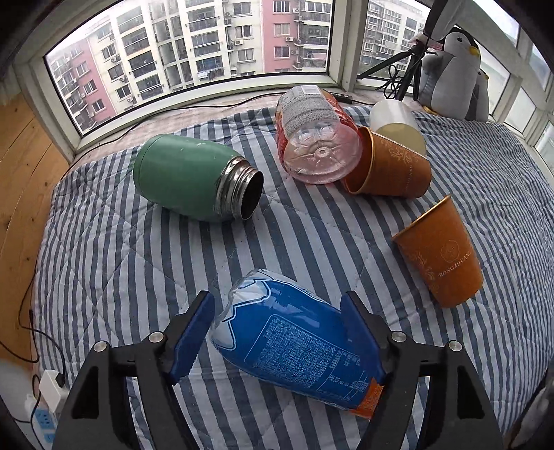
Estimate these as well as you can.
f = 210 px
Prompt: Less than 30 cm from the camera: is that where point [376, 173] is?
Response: yes

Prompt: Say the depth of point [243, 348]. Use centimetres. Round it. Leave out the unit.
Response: 9

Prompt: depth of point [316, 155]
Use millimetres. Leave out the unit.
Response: 193

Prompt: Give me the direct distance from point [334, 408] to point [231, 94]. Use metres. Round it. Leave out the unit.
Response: 0.52

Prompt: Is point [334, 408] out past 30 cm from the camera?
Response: no

